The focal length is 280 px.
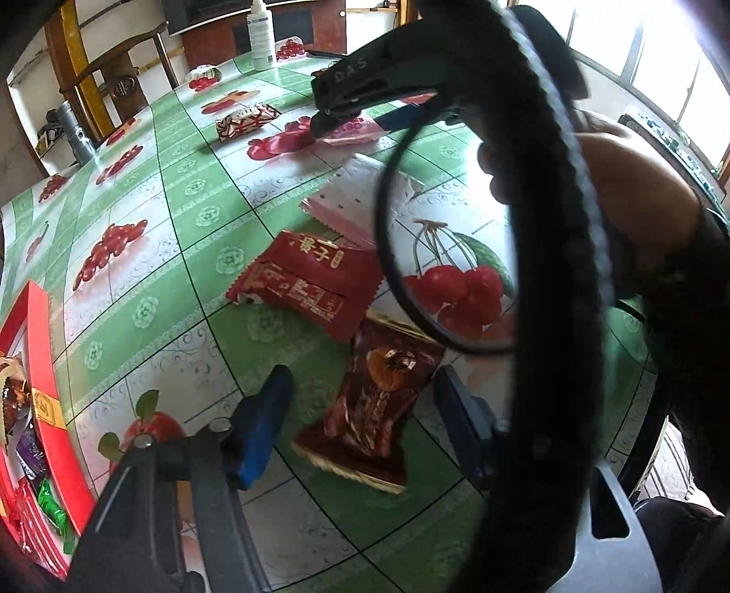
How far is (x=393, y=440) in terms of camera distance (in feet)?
0.324

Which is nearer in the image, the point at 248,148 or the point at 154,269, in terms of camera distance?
the point at 154,269

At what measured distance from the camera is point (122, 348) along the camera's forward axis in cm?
12.5

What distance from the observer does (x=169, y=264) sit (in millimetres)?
153

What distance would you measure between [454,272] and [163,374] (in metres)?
0.169

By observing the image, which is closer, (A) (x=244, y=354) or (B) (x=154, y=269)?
(A) (x=244, y=354)

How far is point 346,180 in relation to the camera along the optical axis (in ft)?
0.518

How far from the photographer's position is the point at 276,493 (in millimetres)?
97

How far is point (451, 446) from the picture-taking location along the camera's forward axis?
10.8cm

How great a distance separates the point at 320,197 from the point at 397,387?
0.117 m

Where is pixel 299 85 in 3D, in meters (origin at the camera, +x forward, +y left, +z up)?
(0.301, 0.087, 0.302)

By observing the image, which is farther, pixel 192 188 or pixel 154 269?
pixel 192 188

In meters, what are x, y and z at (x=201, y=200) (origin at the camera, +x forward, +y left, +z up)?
(0.182, 0.123, 0.077)

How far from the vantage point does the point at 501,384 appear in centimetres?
12.0

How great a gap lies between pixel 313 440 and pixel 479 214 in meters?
0.166

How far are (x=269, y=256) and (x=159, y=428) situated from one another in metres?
0.108

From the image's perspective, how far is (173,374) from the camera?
0.120 m

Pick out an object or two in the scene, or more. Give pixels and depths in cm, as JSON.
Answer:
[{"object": "pale pink packet", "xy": [351, 201], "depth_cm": 15.7}, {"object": "bright red packet", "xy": [310, 283], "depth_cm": 12.3}, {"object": "dark red snack packet", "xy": [370, 406], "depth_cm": 10.2}, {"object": "pink-and-white packet", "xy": [351, 130], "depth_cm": 19.5}]
